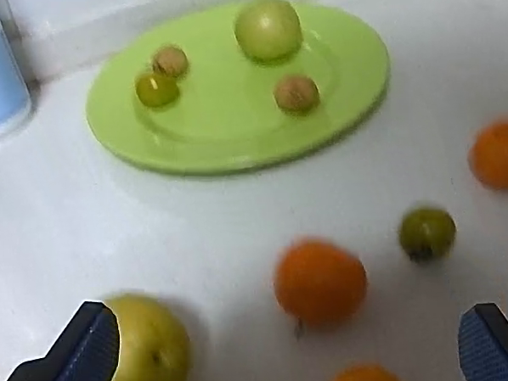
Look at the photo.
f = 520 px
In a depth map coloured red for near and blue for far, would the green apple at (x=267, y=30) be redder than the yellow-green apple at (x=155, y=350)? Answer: no
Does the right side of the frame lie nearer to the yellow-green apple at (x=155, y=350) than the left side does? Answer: no
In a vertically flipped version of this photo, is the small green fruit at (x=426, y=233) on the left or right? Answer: right
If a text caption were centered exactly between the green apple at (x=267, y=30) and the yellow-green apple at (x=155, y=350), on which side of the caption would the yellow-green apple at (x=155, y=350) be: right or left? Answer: left
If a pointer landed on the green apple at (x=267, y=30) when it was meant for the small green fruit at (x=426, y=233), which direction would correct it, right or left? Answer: right
